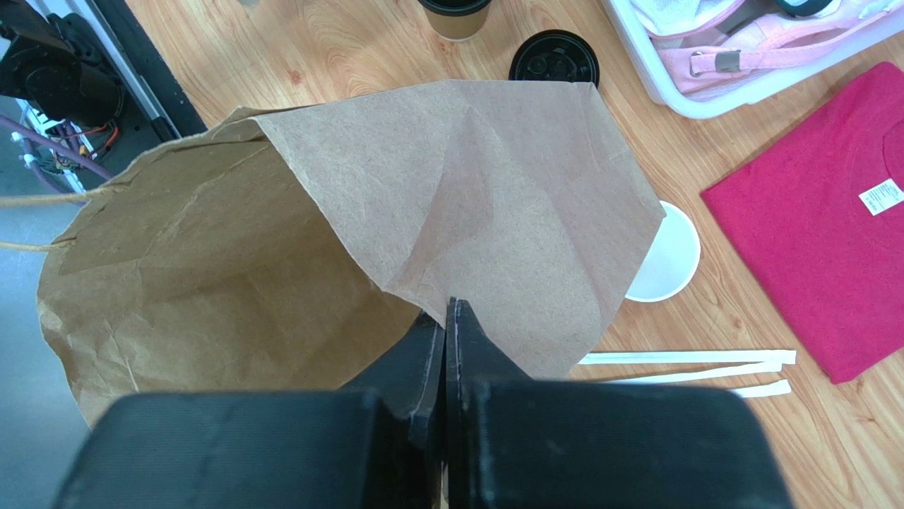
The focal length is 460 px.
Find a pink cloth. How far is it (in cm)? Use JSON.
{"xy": [821, 249], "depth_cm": 46.5}
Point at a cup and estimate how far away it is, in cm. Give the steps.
Pixel: (456, 22)
Opposite edges: (428, 20), (484, 20)
Size in the image = 484 − 428 = 56 px
True size ≈ 5.7 cm
Depth = focal length × true size ÷ size in the image = 460 × 5.7 ÷ 56 = 46.8 cm
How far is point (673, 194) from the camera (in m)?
0.489
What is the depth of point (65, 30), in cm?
50.8
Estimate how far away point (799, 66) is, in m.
0.379
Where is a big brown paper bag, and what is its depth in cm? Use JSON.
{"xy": [359, 221], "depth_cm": 12.5}
